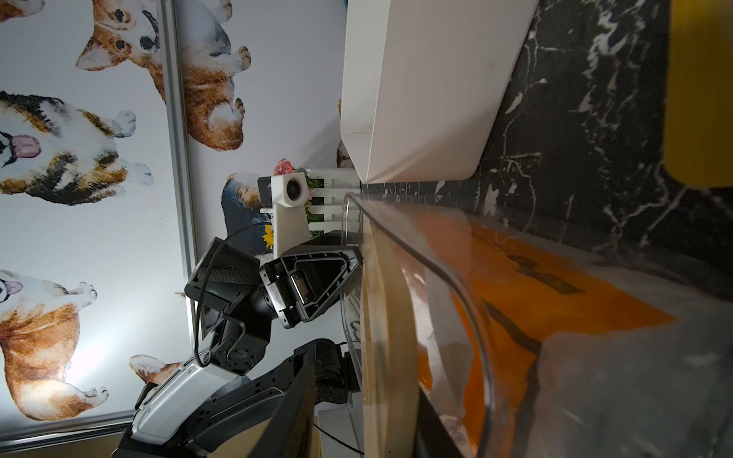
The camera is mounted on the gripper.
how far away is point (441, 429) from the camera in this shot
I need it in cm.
roughly 6.4cm
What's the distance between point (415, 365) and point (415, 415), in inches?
roughly 0.5in
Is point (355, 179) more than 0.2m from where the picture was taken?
yes
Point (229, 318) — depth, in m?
roughly 0.303m
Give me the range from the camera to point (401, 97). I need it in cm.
roughly 16.6cm
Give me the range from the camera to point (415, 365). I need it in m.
roughly 0.063m
